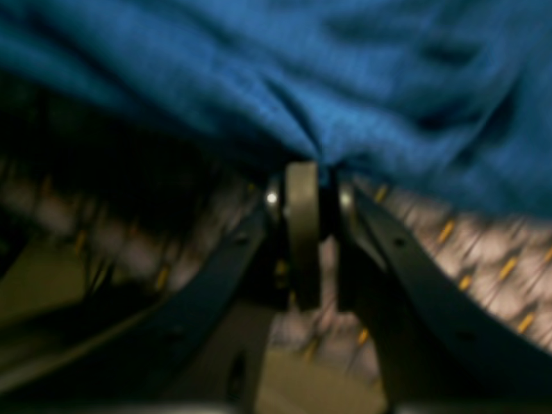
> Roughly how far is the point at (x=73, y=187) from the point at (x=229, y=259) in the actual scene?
11.8 centimeters
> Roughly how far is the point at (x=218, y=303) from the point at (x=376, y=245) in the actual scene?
3.8 centimeters
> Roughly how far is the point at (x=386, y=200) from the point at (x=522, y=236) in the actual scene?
7.5 centimeters
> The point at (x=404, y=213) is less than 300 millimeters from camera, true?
Yes
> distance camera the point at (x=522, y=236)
16.5 centimeters
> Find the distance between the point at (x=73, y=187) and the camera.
16.7 centimeters
